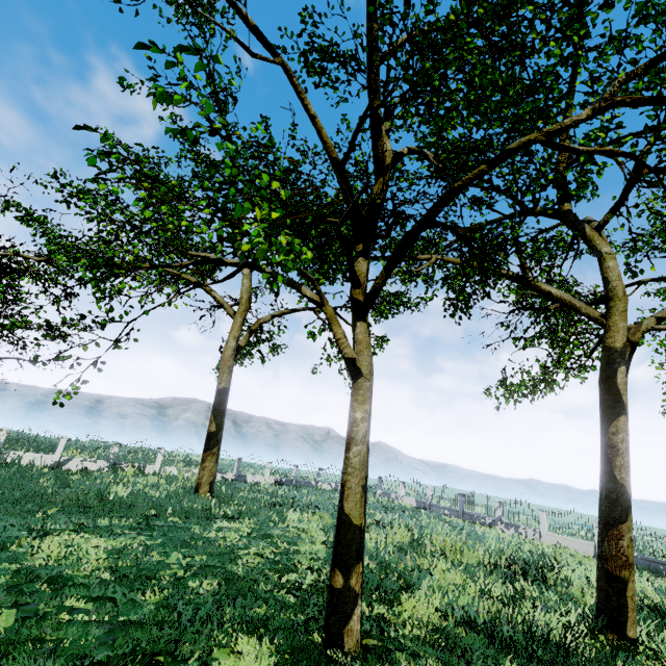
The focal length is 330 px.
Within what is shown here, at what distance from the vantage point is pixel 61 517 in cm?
1251

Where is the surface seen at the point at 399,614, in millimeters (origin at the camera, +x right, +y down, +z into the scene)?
(1747, 7443, 8805)

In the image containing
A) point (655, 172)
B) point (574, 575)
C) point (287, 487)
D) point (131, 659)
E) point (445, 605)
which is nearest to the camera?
point (131, 659)

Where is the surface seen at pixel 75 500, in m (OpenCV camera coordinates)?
(-11.86, 7.69, 15.33)

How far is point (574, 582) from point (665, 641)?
394 centimetres

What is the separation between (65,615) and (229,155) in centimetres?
917

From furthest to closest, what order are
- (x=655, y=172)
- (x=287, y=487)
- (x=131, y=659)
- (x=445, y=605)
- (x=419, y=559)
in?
(x=287, y=487), (x=419, y=559), (x=445, y=605), (x=655, y=172), (x=131, y=659)

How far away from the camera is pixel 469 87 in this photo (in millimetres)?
7223

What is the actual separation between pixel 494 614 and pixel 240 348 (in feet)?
61.8

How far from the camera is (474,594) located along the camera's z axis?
32.6 ft

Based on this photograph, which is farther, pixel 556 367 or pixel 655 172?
pixel 556 367

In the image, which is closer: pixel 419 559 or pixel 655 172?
pixel 655 172

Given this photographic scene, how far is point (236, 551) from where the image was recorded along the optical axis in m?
11.9

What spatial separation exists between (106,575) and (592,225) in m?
21.6

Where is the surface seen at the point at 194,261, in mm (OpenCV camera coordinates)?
(-4895, -2512, 11734)

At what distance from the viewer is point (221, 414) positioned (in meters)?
21.2

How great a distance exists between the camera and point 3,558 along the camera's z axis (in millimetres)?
8594

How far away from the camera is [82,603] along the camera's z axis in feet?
23.1

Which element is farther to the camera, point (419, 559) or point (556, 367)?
point (556, 367)

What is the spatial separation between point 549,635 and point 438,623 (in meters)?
2.57

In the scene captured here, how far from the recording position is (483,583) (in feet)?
40.7

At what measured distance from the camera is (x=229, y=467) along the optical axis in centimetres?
4028

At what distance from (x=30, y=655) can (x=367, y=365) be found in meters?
8.34
